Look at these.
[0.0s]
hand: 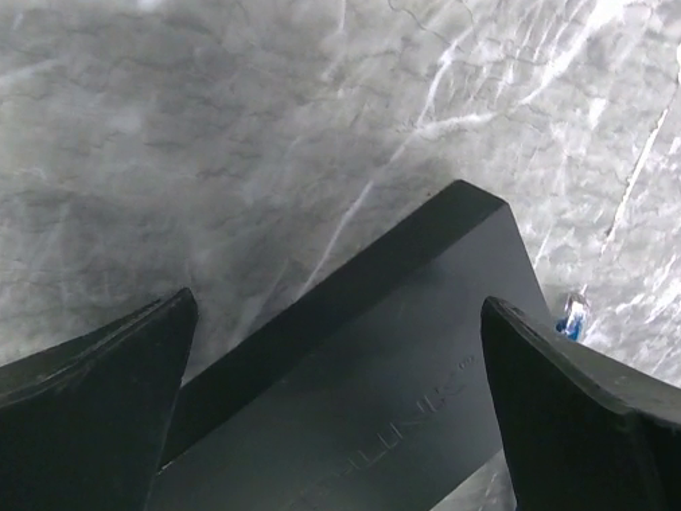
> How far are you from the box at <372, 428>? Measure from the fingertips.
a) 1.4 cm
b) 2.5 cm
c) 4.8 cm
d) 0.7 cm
c
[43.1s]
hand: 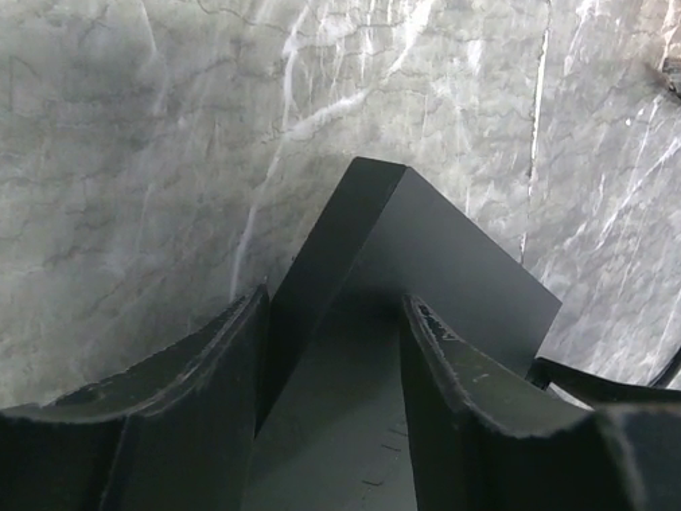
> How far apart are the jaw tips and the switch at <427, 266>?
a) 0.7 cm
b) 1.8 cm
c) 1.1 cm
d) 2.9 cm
d
